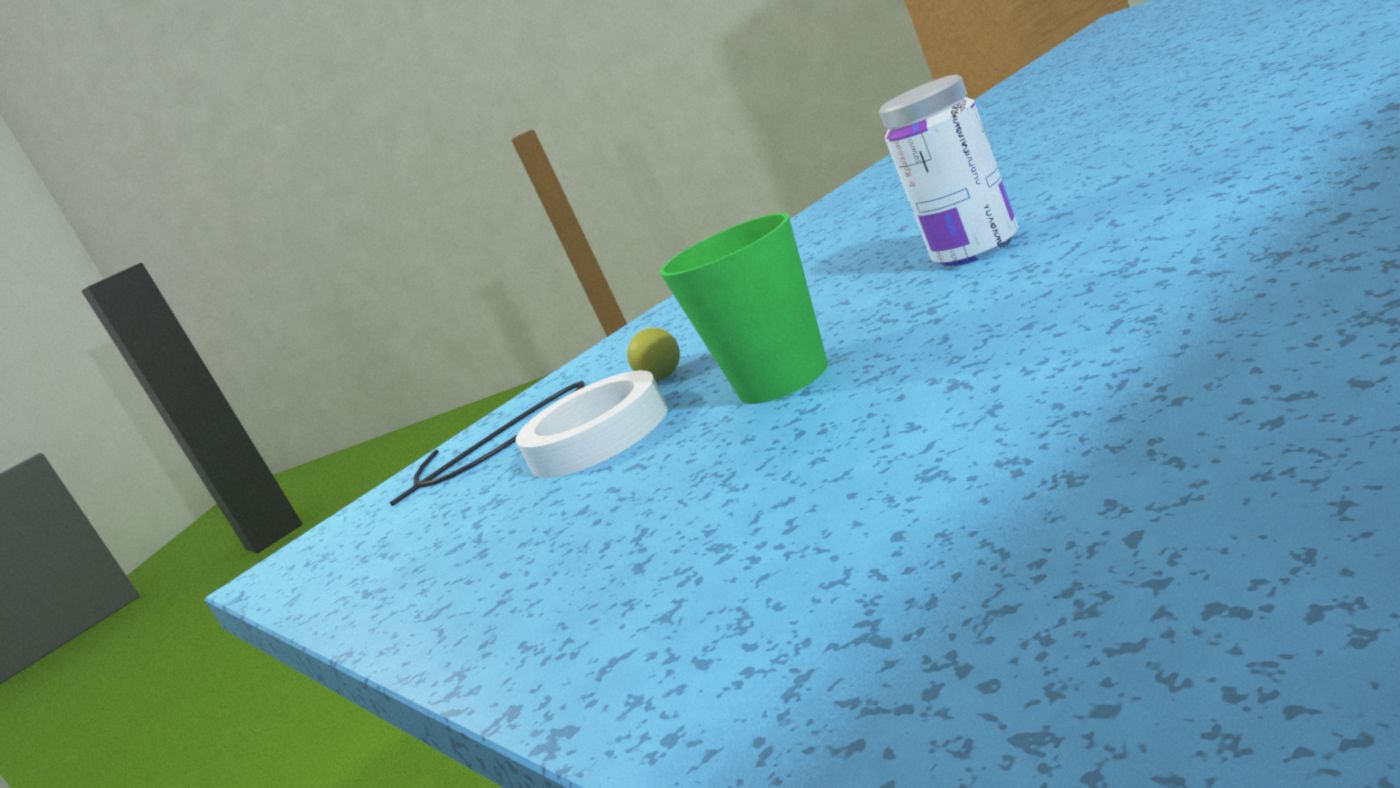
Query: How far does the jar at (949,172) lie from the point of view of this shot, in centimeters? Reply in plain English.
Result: About 73cm from the camera.
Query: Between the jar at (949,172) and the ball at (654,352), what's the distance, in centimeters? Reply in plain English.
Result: Just about 24cm.
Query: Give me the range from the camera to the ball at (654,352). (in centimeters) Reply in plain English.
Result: Depth: 80cm.
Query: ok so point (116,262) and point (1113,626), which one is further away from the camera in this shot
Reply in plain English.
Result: Probably point (116,262).
